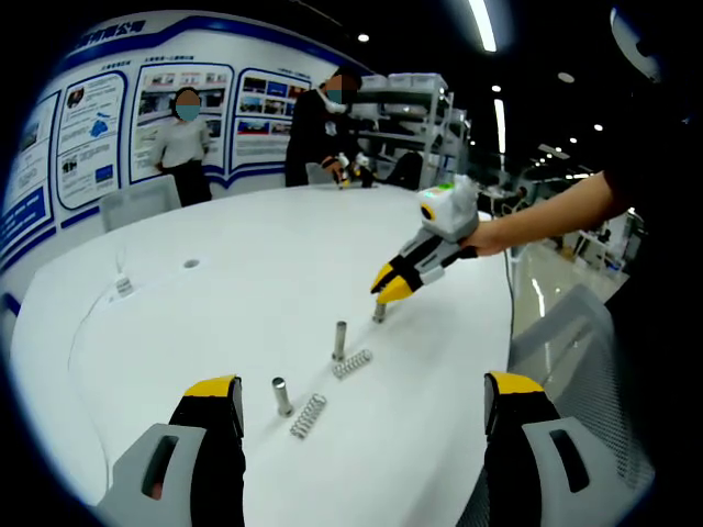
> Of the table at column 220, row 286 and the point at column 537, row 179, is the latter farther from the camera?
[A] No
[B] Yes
[B]
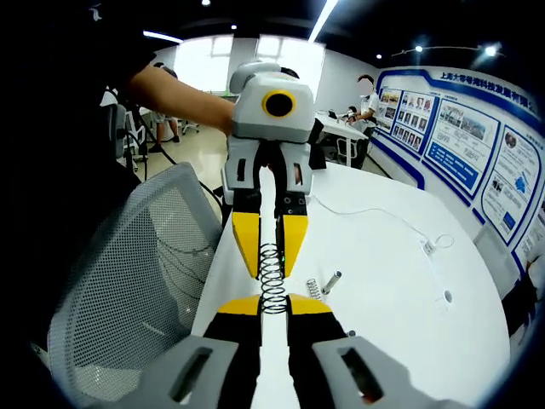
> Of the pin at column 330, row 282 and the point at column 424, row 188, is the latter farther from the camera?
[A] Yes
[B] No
[A]
